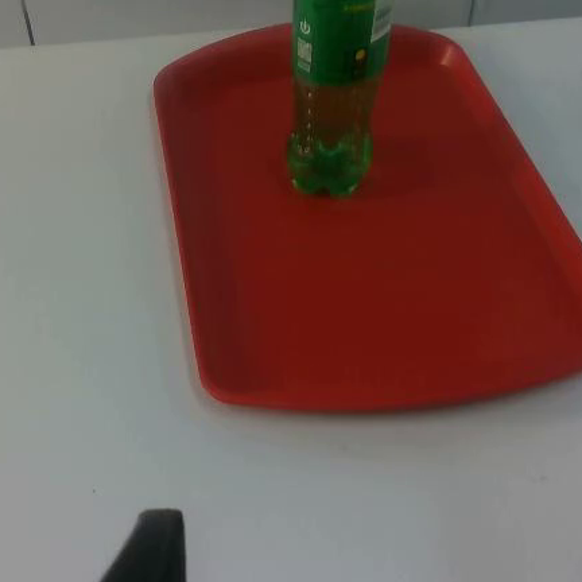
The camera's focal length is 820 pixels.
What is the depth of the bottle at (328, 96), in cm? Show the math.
Real span ~ 5.0 cm
Edge pixels: (295, 95), (373, 98)
Span in the image = sqrt((373 - 295)**2 + (98 - 95)**2) = 78 px
Depth = focal length * real span / span in the image = 820 * 5.0 / 78 = 52.6 cm
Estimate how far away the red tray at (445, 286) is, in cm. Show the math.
Real span ~ 25.6 cm
Edge pixels: (179, 244), (545, 186)
Span in the image = sqrt((545 - 179)**2 + (244 - 186)**2) = 371 px
Depth = focal length * real span / span in the image = 820 * 25.6 / 371 = 56.6 cm
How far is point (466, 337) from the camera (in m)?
0.500
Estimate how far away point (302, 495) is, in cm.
43.9
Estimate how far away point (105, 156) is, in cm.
62.8
